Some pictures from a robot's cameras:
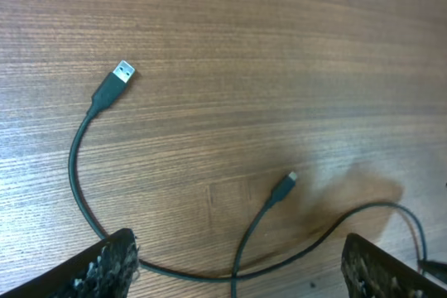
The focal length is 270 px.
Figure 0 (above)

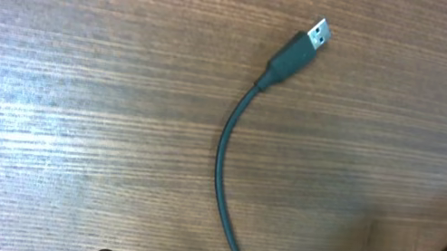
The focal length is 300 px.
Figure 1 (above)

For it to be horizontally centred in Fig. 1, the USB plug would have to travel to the left.
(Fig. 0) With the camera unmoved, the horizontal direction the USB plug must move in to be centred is right.
